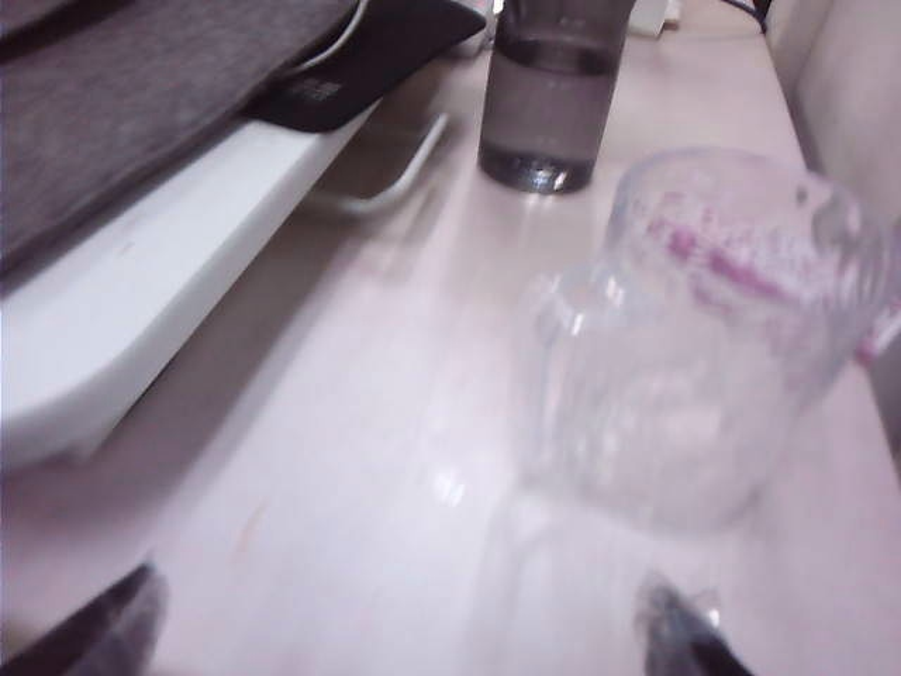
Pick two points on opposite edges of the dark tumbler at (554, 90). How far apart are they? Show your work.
Actual size ≈ 7.0 cm
Opposite edges: (489, 75), (610, 103)
Size in pixels = √((610 - 489)² + (103 - 75)²) = 124 px
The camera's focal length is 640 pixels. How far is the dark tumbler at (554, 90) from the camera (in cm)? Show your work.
Depth = focal length × actual size / size in pixels = 640 × 7.0 / 124 = 36.1 cm
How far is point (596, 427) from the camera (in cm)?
24.8
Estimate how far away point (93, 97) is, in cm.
25.4
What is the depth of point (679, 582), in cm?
20.4
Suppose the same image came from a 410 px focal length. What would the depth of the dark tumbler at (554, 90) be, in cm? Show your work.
Depth = focal length × actual size / size in pixels = 410 × 7.0 / 124 = 23.1 cm
